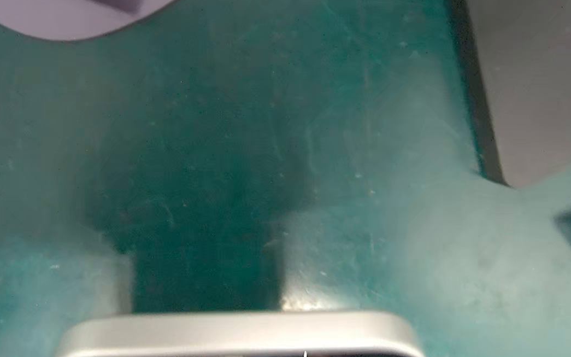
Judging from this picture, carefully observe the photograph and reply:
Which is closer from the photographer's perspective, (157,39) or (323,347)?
(323,347)

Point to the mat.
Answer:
(163, 112)

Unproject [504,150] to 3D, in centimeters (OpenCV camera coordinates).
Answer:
(7.2, -0.9, 13.8)

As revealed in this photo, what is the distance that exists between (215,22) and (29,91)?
0.057 m

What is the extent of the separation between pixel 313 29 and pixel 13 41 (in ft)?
0.287

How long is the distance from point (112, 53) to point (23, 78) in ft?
0.087

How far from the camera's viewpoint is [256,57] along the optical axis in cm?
11.3

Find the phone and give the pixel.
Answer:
(236,334)

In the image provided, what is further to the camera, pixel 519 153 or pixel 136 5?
pixel 519 153

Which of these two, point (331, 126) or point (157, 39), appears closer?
point (157, 39)

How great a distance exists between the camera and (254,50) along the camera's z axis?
0.368 feet

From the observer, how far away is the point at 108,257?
11.5 cm

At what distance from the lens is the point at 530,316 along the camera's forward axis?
0.569 ft

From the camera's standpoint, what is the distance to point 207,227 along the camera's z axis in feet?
0.402

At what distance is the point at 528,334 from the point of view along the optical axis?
176mm

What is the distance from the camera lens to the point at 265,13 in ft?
0.362

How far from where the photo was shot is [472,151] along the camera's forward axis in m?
0.144

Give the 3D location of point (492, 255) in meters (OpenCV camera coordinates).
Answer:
(0.078, 0.028, 0.159)

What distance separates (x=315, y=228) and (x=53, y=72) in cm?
9.6
